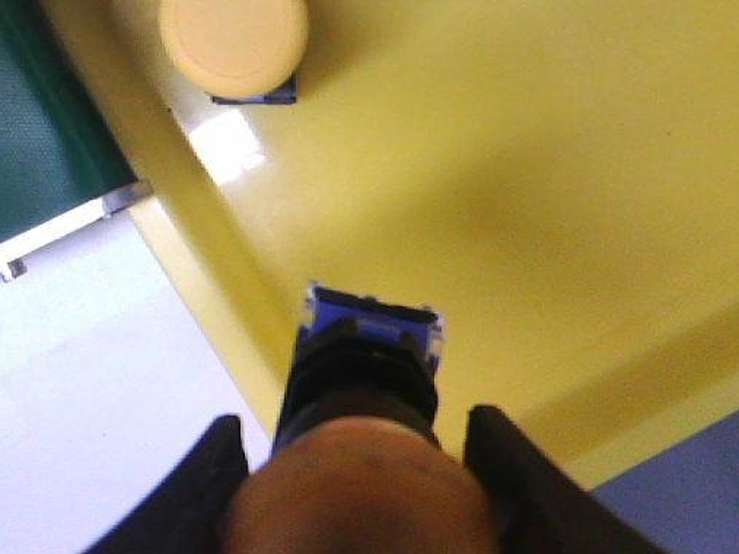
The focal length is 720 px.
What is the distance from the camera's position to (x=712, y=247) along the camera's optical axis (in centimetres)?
28.7

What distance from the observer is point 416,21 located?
262 millimetres

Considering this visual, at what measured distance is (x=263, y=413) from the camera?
0.25 m

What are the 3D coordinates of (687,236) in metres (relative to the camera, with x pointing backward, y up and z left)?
(-0.285, 0.016, -0.124)

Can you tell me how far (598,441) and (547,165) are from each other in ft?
0.34

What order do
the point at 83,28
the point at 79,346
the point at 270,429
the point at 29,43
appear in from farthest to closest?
the point at 79,346 > the point at 270,429 > the point at 83,28 > the point at 29,43

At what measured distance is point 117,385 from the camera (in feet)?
0.92

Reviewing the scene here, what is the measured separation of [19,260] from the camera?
0.21m

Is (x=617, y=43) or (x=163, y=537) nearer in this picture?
(x=163, y=537)

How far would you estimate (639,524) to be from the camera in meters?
0.31

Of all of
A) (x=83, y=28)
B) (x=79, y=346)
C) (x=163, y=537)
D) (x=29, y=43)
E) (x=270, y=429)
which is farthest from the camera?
(x=79, y=346)

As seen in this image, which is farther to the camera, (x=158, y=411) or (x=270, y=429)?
(x=158, y=411)

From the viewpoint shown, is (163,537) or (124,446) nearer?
(163,537)

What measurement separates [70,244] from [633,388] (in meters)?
0.22

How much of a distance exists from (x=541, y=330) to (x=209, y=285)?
0.432 ft

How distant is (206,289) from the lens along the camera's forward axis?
9.60 inches

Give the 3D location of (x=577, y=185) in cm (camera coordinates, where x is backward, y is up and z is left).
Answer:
(-27.7, 3.5, -8.0)

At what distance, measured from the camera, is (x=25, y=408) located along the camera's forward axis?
27.9 centimetres

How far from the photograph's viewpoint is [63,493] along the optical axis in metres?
0.29

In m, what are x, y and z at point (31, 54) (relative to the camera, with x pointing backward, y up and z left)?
(-0.191, 0.059, 0.090)

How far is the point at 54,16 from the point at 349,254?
0.416ft

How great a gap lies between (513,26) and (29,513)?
0.27m

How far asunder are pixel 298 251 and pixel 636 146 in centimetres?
13.5
